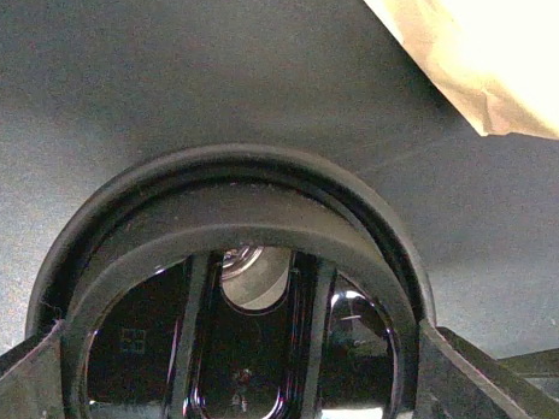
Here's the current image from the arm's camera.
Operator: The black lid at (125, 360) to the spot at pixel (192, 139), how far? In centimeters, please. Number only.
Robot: 11
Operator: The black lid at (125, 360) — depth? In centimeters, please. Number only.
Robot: 9
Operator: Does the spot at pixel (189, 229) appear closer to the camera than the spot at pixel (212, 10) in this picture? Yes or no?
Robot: yes
